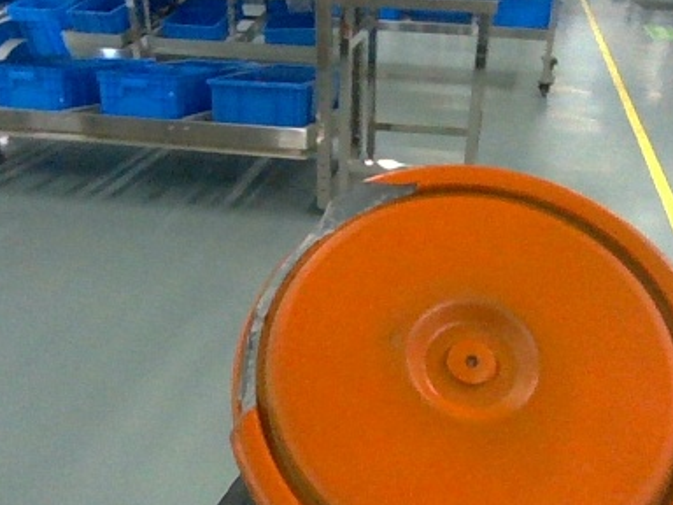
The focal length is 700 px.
I want to know how far pixel (x=391, y=339) is from the camera. No need to be exact. Say it as you would aloud.
Answer: three inches
Roughly how far is pixel (x=240, y=423) from pixel (x=545, y=400) in the actual scene? No need to be exact. Say it as you would aloud.
Answer: one inch
From this vantage point, how far off is pixel (x=603, y=262)? No need to be exact. Say it as you would aloud.
Answer: three inches
Find the distance between pixel (x=645, y=377) and pixel (x=391, y=339). No need to be exact. Say it as you would aloud.
Answer: one inch
